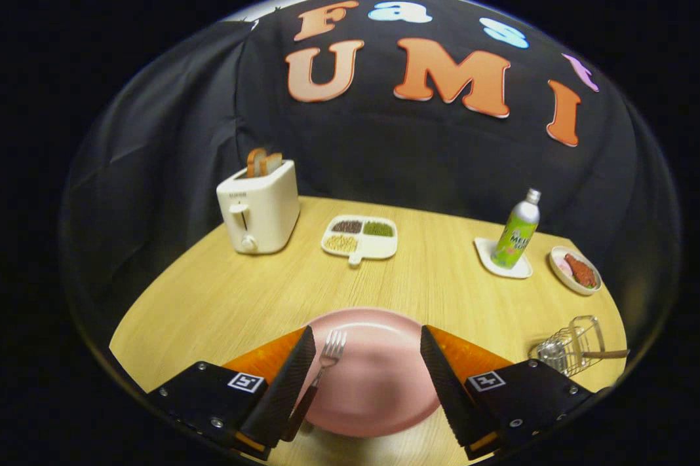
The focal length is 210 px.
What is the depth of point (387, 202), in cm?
73.5
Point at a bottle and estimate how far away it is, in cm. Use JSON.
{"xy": [522, 223], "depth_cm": 33.3}
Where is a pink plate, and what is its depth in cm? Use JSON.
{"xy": [377, 398], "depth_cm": 18.5}
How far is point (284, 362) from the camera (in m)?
0.091
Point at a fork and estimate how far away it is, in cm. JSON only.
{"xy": [335, 341], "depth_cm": 25.2}
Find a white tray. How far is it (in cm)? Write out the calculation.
Position in the image: (377, 246)
Edge pixels: (323, 237), (396, 244)
Size in the image = sqrt((396 - 323)^2 + (244 - 237)^2) = 73 px
Actual size ≈ 16.3 cm
Depth = focal length * actual size / size in the image = 210 * 16.3 / 73 = 46.9 cm
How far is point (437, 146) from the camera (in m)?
0.566
